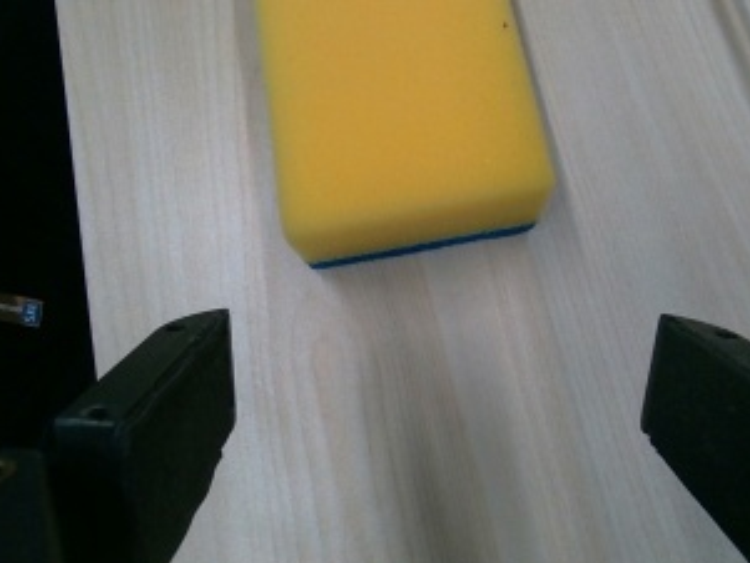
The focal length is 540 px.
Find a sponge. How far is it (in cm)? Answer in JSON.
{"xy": [402, 118], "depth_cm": 13.9}
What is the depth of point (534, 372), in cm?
15.9
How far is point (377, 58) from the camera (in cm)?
14.3
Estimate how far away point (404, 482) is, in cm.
15.6
